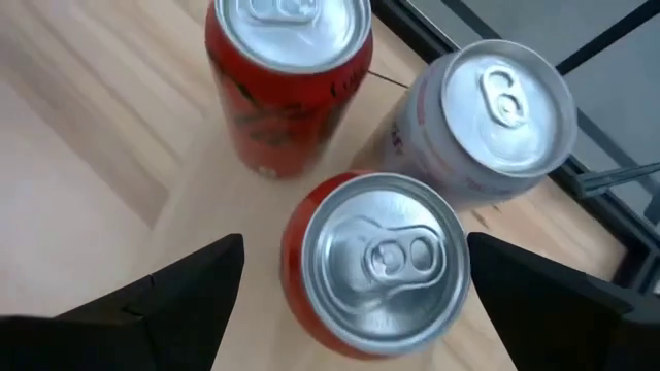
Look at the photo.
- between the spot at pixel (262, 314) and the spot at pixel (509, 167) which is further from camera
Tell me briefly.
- The spot at pixel (262, 314) sits farther back.
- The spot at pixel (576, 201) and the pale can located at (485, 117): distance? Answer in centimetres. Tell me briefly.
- About 25.1 centimetres.
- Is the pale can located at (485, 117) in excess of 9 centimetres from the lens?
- Yes
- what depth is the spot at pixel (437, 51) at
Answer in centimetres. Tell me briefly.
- I'd estimate 30.9 centimetres.
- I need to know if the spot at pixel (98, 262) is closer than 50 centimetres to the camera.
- Yes
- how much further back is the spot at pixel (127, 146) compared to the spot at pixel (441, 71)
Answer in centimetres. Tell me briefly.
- The spot at pixel (127, 146) is farther by 13.9 centimetres.
